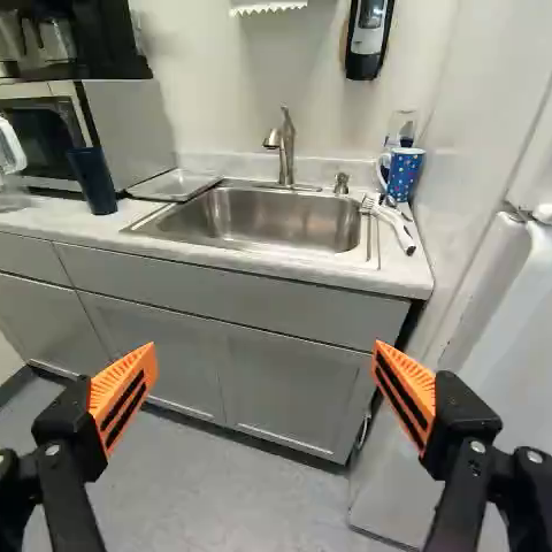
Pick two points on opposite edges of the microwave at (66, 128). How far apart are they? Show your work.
True size: about 30.4 cm
Endpoints: (65, 80), (68, 189)
Apparent size = sqrt((68 - 65)^2 + (189 - 80)^2) = 109 px
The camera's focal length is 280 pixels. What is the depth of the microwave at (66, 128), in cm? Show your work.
Depth = focal length * true size / apparent size = 280 * 30.4 / 109 = 78.1 cm
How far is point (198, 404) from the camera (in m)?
0.991
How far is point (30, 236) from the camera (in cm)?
75.5
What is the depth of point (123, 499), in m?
0.883
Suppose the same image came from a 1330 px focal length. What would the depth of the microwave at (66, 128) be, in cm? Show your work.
Depth = focal length * true size / apparent size = 1330 * 30.4 / 109 = 370.9 cm
